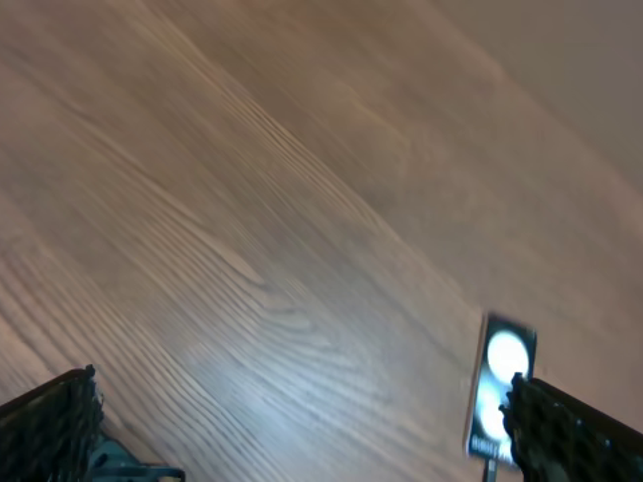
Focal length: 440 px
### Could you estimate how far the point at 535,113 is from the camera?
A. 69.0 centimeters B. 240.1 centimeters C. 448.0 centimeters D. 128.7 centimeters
A

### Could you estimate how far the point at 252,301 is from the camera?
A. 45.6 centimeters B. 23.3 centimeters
A

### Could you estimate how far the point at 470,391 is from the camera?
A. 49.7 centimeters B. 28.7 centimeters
A

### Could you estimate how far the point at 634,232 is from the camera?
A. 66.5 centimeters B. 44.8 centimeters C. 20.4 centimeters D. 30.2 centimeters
A

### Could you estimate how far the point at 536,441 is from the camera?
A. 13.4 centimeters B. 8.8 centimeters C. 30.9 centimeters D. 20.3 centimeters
B

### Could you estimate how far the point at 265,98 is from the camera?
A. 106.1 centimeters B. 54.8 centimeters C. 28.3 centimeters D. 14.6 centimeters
B

